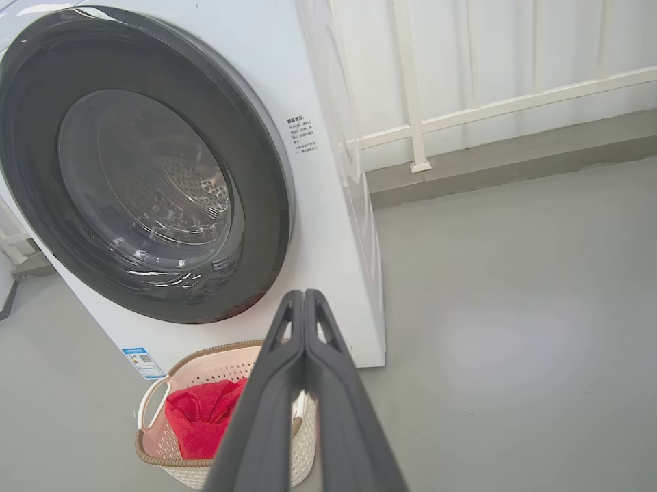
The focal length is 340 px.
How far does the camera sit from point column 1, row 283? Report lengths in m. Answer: Close to 1.373 m.
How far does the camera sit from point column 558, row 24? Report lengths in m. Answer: Close to 1.101 m.
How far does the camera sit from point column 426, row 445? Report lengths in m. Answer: Close to 0.519 m.
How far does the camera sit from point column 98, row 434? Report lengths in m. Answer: Close to 0.687 m.
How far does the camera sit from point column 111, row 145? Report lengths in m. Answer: Close to 0.492 m.
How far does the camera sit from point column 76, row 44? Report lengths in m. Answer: Close to 0.348 m.
